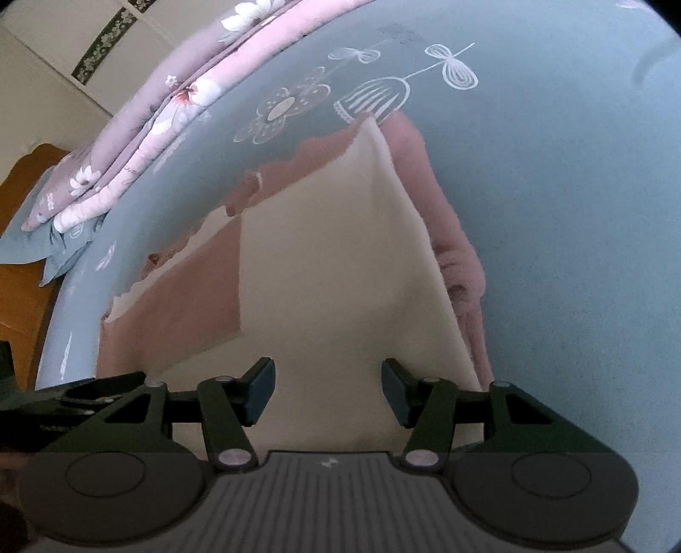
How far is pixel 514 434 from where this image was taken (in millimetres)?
58

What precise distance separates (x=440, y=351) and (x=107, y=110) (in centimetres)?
282.3

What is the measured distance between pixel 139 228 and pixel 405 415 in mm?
600

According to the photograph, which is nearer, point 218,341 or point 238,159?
point 218,341

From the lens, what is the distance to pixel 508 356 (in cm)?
12.9

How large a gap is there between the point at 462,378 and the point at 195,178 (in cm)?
48.1

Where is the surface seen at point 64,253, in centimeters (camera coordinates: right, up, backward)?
(-99.1, 15.5, -86.7)

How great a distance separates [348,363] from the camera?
5.98 inches

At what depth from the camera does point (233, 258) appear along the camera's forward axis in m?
0.234

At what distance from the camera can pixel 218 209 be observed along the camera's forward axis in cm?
29.5

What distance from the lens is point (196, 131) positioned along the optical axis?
24.09 inches

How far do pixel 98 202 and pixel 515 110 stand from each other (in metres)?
1.147

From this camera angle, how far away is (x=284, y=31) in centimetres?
54.4

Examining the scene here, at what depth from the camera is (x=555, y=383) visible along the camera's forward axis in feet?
0.365

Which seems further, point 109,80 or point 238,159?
point 109,80

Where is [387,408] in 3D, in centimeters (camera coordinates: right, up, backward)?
(2.5, -5.0, -13.3)

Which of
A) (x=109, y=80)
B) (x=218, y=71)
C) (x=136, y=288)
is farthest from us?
(x=109, y=80)

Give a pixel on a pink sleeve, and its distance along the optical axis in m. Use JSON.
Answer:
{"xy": [451, 238], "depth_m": 0.154}
